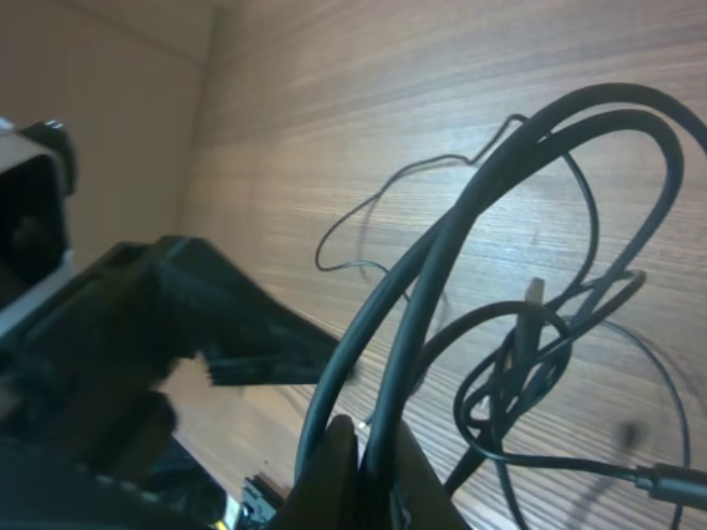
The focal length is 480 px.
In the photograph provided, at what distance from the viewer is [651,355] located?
31.4 centimetres

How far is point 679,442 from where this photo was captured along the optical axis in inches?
11.71

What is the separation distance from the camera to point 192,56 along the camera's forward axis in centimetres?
88.7

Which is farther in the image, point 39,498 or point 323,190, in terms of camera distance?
point 323,190

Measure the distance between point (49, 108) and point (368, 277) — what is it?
24.04 inches

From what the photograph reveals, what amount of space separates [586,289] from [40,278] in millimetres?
333

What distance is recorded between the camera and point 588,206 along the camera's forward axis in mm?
357

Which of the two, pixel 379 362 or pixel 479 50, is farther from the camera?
pixel 379 362

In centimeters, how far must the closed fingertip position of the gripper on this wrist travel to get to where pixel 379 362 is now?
40.8

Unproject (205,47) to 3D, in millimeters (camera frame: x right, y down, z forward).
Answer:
(-275, -406, 897)

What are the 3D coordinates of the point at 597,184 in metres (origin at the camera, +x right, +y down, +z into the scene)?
(0.185, -0.061, 0.353)

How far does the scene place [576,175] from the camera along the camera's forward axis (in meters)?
0.364

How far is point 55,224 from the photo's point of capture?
143 millimetres

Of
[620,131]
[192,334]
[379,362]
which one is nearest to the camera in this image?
[192,334]

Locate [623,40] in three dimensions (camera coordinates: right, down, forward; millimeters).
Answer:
(205, -170, 350)

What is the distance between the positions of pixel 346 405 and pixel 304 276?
0.567 feet

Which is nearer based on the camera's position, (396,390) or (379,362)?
(396,390)

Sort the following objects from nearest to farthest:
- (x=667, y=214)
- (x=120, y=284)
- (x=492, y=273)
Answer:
(x=120, y=284), (x=667, y=214), (x=492, y=273)

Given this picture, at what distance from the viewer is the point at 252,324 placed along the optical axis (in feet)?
0.553

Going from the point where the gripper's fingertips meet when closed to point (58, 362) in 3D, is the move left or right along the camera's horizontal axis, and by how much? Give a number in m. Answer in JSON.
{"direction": "left", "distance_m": 0.091}

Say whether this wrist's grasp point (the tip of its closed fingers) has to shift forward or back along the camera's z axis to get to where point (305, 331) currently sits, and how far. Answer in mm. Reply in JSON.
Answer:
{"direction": "forward", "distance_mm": 69}

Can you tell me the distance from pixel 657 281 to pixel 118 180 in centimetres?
82.3

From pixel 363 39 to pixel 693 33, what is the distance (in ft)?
1.188

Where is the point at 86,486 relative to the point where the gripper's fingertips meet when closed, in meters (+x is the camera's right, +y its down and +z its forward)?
(-0.066, 0.018, 0.019)

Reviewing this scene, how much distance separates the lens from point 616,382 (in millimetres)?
329

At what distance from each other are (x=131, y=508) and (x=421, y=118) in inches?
17.72

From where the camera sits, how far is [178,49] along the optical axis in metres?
0.871
